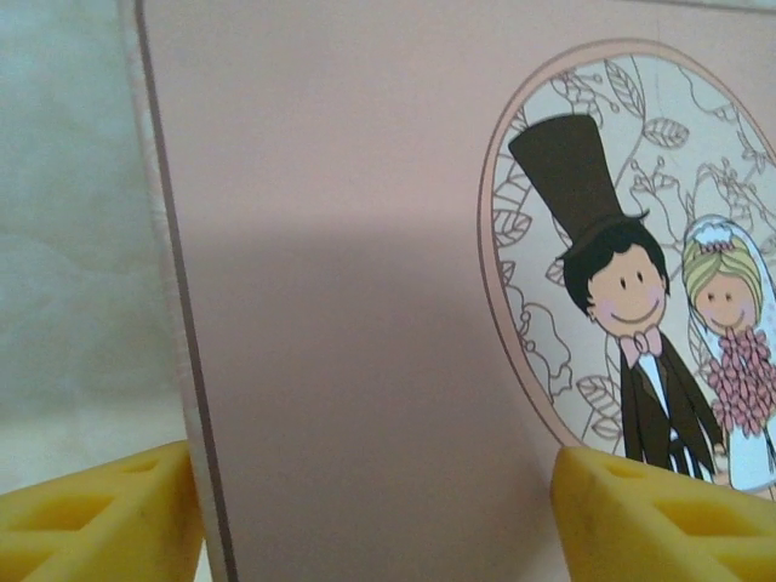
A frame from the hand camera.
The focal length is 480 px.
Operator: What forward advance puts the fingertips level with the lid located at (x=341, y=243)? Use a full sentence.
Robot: Depth-wise, along the approach, the lid located at (x=341, y=243) lies in front of the fingers by 1.4 centimeters.
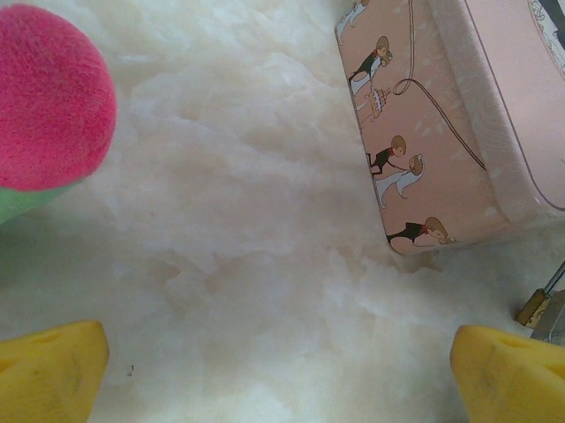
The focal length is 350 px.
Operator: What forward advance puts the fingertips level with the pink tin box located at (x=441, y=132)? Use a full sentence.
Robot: Depth-wise, along the approach, the pink tin box located at (x=441, y=132) lies in front of the fingers by 10.3 centimeters.
